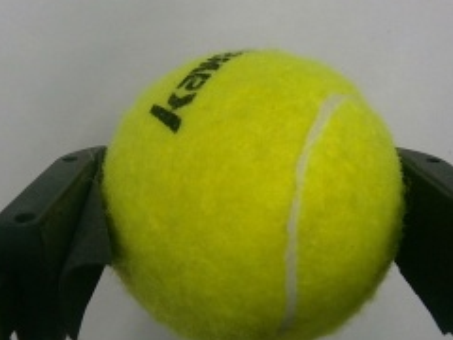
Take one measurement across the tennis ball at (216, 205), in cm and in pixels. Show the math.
Real size ≈ 5.8 cm
Edge pixels: (109, 221), (401, 179)
Size in the image = √((401 − 109)² + (221 − 179)²) = 295 px
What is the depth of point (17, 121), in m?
0.153
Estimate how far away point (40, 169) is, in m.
0.154
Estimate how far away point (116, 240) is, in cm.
7.9
